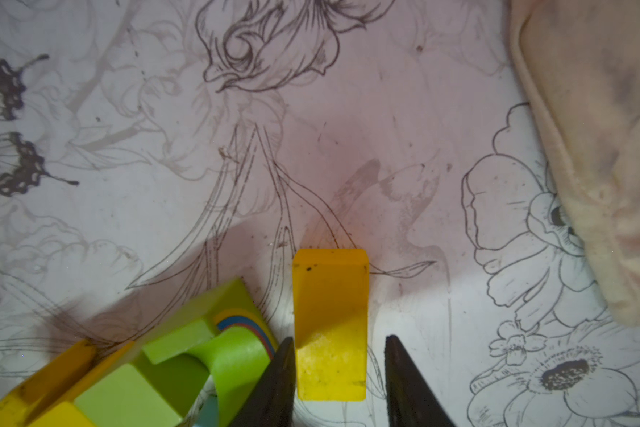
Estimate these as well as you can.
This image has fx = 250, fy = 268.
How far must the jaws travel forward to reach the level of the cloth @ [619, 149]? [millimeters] 27
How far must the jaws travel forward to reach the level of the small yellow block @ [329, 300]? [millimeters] 5
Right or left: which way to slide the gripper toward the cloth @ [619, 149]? right
